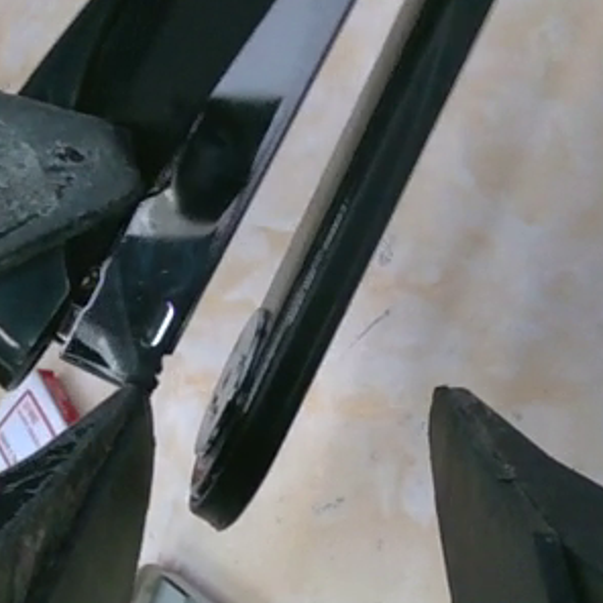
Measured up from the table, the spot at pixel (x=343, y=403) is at 0.0 cm.
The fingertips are 11.6 cm off the table.
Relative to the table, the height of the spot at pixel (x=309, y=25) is 13.6 cm.
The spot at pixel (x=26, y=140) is 16.3 cm above the table.
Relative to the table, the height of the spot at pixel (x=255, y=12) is 14.4 cm.
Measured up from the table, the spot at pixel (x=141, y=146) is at 14.8 cm.
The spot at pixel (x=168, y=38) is 15.1 cm above the table.
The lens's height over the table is 23.9 cm.
